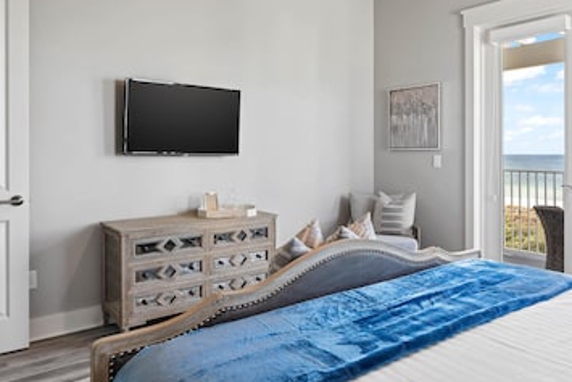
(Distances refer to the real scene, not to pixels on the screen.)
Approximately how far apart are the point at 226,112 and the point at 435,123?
195 centimetres

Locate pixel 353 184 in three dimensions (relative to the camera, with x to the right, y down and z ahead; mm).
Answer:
(709, -75, 4855)

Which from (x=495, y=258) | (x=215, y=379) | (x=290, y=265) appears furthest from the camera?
(x=495, y=258)

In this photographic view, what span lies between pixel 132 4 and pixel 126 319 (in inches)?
86.7

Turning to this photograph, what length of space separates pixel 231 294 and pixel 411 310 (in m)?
0.62

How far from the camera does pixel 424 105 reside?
442cm

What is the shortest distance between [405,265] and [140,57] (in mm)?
2472

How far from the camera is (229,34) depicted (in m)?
3.90

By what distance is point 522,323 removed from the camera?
5.14 feet

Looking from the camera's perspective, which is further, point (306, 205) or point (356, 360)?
point (306, 205)

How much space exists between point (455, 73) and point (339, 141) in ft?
4.14

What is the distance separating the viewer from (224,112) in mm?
3812

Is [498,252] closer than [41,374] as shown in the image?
No

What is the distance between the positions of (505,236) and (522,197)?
373mm

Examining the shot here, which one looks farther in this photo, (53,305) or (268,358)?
(53,305)

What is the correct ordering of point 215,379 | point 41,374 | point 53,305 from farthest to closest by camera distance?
point 53,305
point 41,374
point 215,379

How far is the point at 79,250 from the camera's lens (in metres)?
3.34

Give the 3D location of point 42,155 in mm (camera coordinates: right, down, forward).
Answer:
(-1582, -239, 3155)

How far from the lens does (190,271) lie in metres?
3.31

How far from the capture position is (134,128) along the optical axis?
11.1 feet

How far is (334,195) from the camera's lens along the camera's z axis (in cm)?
468

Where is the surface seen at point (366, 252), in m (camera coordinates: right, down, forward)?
(0.34, 0.25, 2.00)

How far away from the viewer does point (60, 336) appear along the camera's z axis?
3.27 meters
